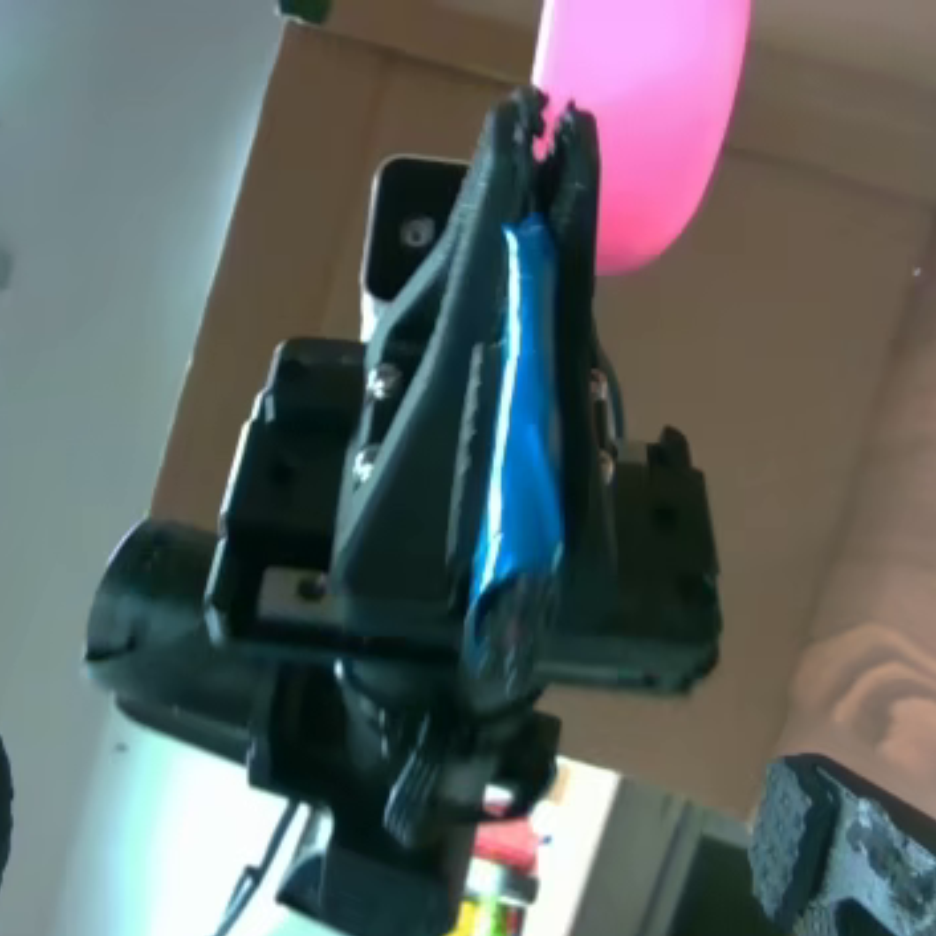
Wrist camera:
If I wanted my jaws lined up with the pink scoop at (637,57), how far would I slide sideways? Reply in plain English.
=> Best guess: 0.036 meters right.
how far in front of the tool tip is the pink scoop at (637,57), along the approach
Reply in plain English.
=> 0.070 meters along the approach axis.
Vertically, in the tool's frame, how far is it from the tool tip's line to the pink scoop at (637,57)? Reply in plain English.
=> Looks like 0.075 meters up.
